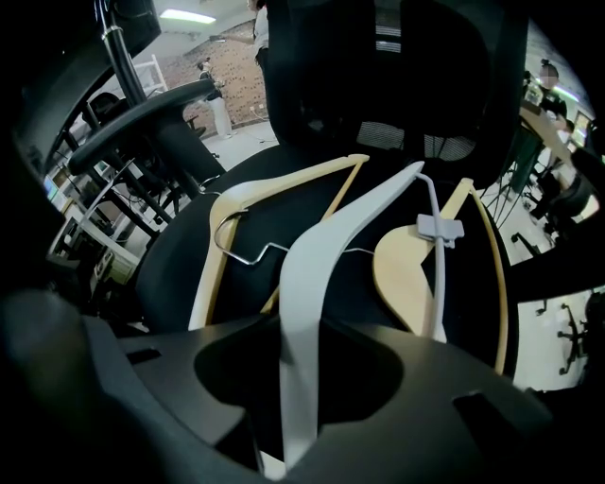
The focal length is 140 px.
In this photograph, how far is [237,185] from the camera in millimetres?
205

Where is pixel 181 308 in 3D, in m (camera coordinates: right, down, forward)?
(-0.132, 0.075, 0.122)

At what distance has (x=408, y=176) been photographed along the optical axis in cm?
16.3

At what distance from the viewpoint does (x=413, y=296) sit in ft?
0.333

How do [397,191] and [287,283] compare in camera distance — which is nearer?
[287,283]

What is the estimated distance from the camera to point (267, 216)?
0.179 m

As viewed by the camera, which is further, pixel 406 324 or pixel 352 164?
pixel 352 164

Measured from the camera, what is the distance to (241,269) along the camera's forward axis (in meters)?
0.142

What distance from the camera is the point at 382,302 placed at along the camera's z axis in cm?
11.2

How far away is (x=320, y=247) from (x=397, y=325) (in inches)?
3.79

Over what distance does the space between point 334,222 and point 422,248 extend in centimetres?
9.6

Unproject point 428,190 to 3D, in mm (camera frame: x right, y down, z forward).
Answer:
(184, -72, 160)

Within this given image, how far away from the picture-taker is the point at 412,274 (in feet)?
0.366

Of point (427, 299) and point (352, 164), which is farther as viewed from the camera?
point (352, 164)

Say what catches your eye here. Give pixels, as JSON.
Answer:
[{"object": "wooden hanger", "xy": [210, 266]}, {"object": "white hanger", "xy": [312, 256]}]

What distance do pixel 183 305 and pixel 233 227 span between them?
109 millimetres

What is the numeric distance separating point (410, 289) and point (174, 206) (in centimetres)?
183.3

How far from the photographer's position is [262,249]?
6.06 inches
